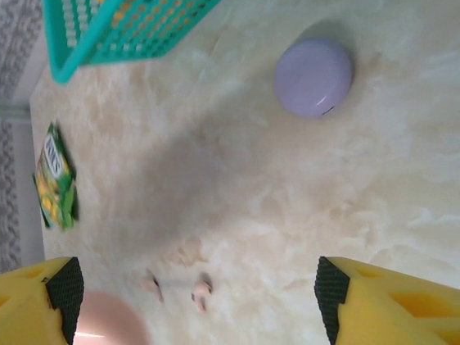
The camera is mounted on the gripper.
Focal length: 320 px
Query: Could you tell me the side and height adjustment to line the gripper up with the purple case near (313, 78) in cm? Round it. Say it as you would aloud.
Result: Seven centimetres to the right and three centimetres up
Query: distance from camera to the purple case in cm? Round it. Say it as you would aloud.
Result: Nineteen centimetres
